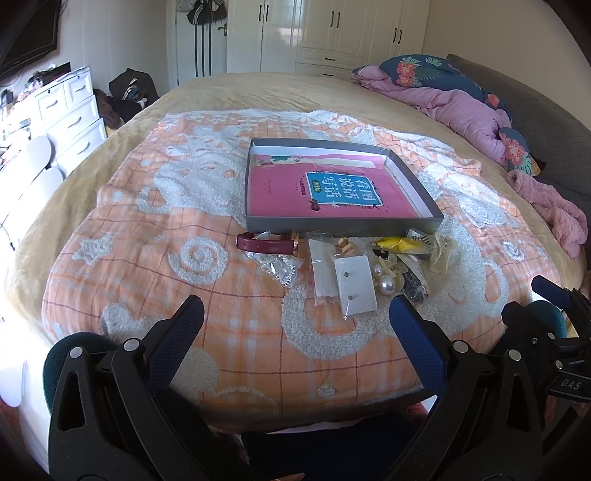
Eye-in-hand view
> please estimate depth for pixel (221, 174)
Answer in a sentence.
Measured from the camera, pixel (221, 174) is 37.6cm away.
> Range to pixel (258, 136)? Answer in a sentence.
Seen from the camera, pixel (258, 136) lies at a depth of 50.2cm.
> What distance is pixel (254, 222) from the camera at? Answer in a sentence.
In camera coordinates, pixel (254, 222) has a depth of 26.7cm.
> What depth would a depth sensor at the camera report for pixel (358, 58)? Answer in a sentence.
From the lens, pixel (358, 58) is about 201.3cm away.
